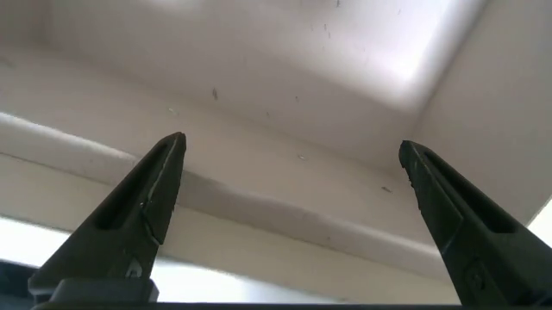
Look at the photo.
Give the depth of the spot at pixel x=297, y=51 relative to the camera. about 24.5 cm
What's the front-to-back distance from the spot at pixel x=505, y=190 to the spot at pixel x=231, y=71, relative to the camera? about 7.8 cm
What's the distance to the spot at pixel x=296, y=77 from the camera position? about 25.2 cm
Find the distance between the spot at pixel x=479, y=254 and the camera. about 7.9 cm
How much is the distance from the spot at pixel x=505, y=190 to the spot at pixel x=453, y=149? about 5.3 cm
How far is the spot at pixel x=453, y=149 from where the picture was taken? about 21.4 cm
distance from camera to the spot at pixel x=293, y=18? about 23.5 cm
